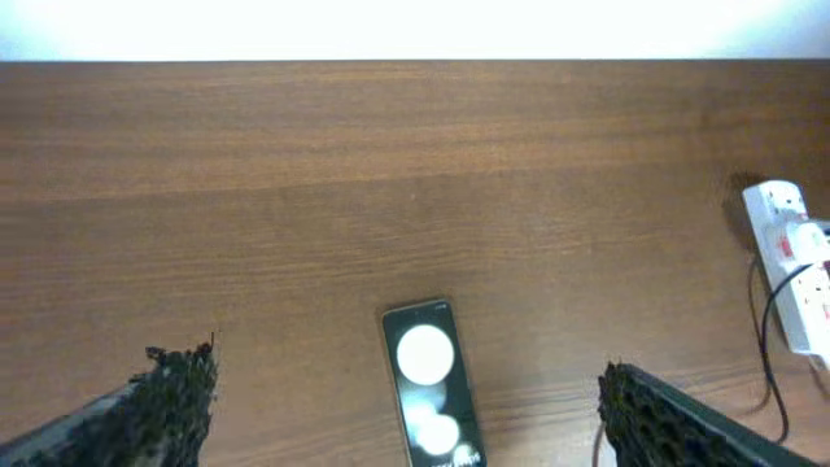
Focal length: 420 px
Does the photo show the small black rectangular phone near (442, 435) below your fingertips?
yes
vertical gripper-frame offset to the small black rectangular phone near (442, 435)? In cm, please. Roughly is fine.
down: 28
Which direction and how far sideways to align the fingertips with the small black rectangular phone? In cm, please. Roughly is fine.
right: 3
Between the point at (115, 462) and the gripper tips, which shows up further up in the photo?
the gripper tips
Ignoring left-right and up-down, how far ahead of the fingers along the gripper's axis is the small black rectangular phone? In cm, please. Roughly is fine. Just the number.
20
